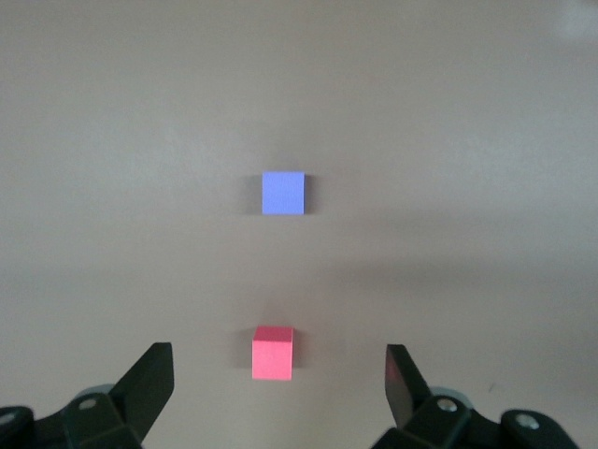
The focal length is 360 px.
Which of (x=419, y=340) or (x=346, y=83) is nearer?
(x=346, y=83)

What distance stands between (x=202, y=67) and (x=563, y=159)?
593 millimetres

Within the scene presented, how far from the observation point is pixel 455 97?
0.57m

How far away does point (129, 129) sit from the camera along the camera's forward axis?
1.866 ft

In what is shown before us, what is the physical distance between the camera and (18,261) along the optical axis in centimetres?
59.2

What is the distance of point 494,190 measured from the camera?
583mm

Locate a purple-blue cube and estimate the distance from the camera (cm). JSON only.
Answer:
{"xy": [284, 194], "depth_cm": 52.6}

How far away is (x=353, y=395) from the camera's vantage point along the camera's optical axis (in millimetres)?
623

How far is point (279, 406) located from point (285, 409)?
11mm

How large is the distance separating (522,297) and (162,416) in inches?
25.68

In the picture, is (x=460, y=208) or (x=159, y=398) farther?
(x=460, y=208)

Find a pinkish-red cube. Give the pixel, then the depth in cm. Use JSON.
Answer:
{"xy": [272, 353], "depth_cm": 55.8}

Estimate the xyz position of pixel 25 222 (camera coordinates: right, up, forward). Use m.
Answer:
(-0.450, 0.010, 0.584)

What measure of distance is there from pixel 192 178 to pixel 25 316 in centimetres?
36.9

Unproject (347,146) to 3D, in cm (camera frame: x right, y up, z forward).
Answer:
(7.2, 13.0, 57.5)

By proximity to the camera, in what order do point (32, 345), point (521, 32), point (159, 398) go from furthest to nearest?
1. point (32, 345)
2. point (521, 32)
3. point (159, 398)

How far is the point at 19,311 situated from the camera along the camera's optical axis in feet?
1.98

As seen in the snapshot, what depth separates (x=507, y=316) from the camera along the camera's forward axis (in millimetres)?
607

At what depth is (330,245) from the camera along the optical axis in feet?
1.95
